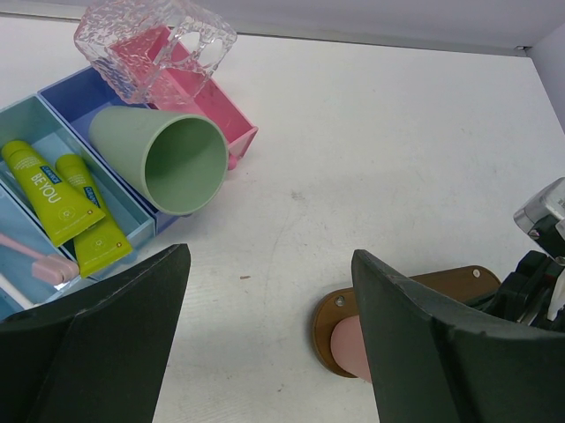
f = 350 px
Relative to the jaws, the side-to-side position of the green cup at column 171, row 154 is 10.5cm left.
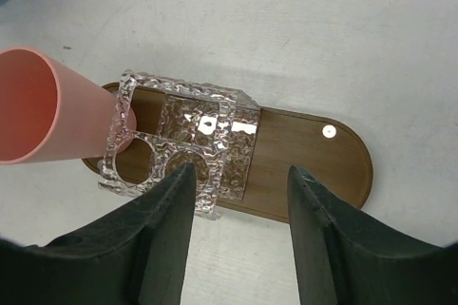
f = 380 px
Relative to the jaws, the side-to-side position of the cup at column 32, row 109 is 18.8cm left.
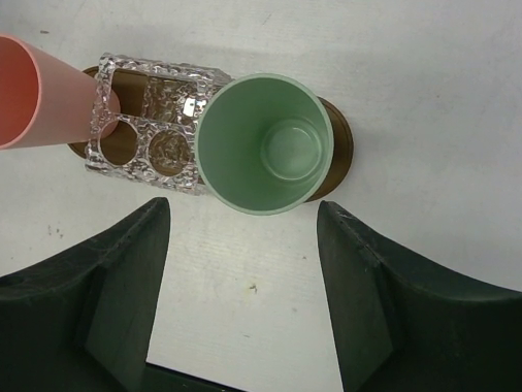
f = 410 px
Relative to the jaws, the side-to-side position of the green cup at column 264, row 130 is 1.7cm right.
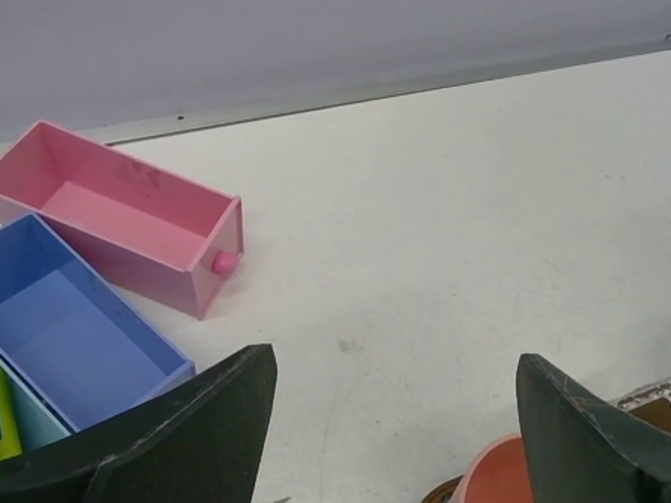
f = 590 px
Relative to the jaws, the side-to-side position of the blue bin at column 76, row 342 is 24.8cm left.
